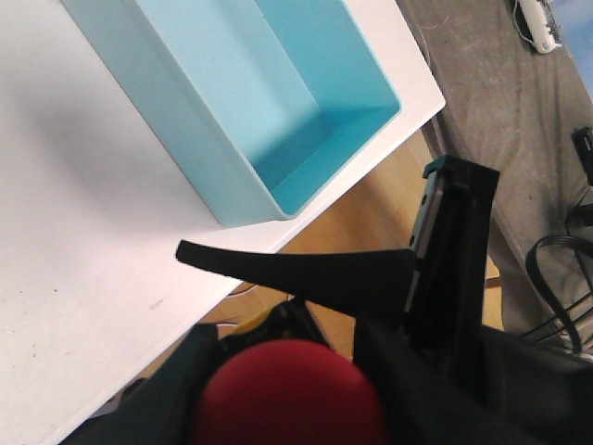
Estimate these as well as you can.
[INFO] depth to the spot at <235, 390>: 7.7cm
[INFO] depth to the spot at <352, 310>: 14.9cm
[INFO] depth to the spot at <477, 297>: 14.4cm
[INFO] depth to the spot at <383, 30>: 70.7cm
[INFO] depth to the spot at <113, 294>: 37.9cm
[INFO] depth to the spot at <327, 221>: 156.0cm
